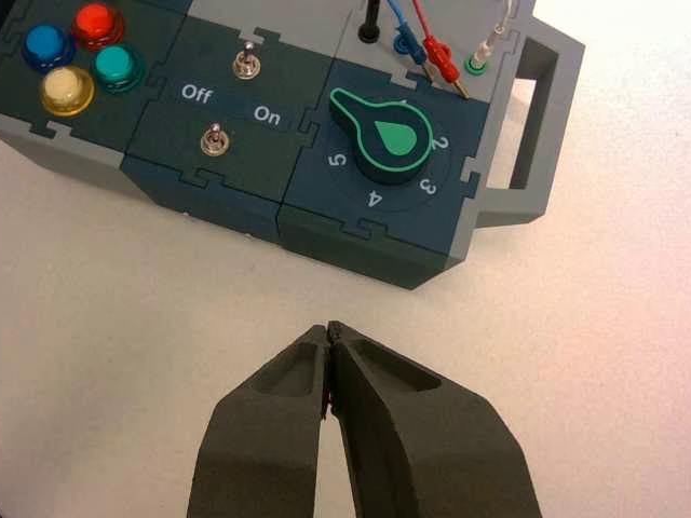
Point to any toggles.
(213,138)
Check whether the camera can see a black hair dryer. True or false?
false
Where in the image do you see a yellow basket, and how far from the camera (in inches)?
not in frame
